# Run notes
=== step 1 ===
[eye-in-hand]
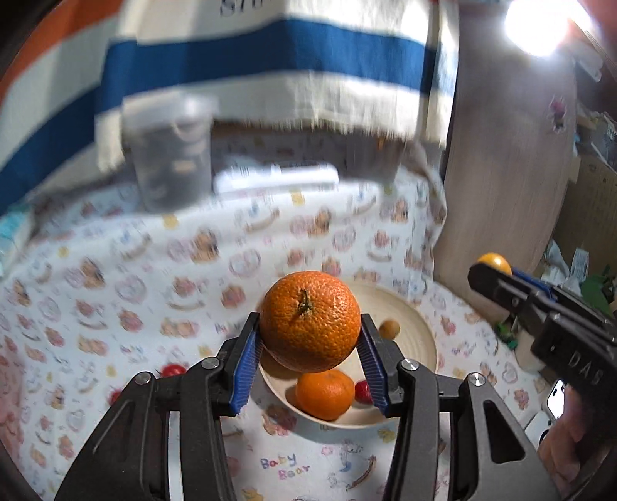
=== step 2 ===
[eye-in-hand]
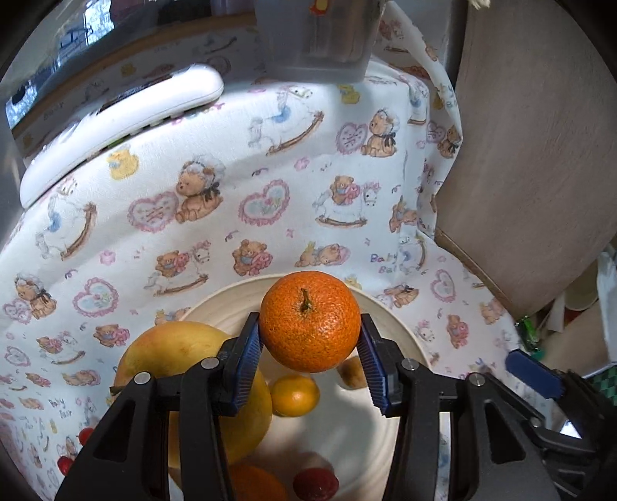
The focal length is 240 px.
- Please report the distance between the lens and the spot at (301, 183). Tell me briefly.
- I'd estimate 152 millimeters.
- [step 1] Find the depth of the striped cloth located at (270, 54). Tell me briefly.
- 162 millimeters, roughly.
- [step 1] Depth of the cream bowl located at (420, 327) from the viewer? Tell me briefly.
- Somewhere near 252 millimeters.
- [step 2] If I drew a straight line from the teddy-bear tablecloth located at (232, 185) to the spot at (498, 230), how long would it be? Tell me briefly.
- About 242 millimeters, straight-line.
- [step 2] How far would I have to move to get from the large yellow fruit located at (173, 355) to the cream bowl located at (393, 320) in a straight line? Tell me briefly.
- Roughly 139 millimeters in a straight line.
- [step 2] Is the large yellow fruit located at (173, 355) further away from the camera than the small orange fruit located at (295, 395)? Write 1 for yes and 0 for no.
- 0
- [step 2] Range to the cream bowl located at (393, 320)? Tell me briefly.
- It's 155 millimeters away.
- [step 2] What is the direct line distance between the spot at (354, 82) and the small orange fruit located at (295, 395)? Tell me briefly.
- approx 197 millimeters
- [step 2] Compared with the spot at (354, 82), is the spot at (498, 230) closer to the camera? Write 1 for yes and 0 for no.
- 0
